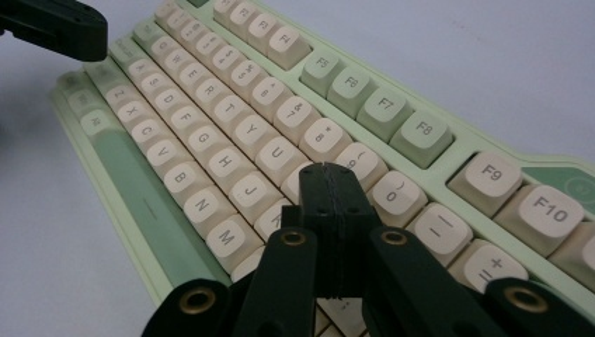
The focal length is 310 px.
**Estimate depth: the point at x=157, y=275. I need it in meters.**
About 0.120 meters from the camera.

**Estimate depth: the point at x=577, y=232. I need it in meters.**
About 0.093 meters from the camera.

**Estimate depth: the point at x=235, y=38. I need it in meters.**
About 0.179 meters from the camera.

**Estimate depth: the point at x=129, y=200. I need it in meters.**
About 0.138 meters from the camera.

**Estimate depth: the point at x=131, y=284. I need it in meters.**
About 0.144 meters from the camera.

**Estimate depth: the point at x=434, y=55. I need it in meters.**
About 0.184 meters from the camera.

